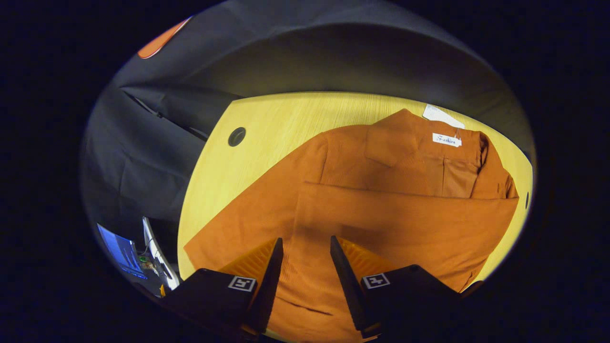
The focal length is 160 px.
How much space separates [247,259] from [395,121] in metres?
0.255

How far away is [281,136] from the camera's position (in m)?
0.281

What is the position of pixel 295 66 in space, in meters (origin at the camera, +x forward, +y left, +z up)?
(0.203, 0.019, 0.214)

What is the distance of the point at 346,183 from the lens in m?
0.198

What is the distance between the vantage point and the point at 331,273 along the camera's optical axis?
162 millimetres

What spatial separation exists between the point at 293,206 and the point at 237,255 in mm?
160

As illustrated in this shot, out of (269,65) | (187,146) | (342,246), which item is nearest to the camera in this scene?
(342,246)

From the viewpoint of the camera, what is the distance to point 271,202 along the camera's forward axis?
22.8 centimetres

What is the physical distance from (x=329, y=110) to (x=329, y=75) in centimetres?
7.8

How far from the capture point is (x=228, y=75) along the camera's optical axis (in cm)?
23.3

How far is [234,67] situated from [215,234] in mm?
387

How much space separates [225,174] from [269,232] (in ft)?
0.622

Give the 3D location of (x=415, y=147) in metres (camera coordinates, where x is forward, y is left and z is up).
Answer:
(0.170, -0.151, 0.044)

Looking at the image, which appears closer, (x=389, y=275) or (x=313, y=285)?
(x=389, y=275)

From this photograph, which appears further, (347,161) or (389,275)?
(347,161)

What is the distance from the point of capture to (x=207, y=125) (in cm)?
51.5

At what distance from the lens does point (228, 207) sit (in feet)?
0.864

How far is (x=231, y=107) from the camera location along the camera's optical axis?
40.4 cm

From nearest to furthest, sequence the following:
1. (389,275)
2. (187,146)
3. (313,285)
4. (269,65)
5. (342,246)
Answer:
(389,275) → (342,246) → (313,285) → (269,65) → (187,146)

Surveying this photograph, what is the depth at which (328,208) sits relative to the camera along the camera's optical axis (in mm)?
193

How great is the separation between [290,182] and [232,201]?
12.7cm

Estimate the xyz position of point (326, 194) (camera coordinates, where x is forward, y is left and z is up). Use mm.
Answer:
(200, -27, -28)

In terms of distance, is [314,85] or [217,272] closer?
[217,272]
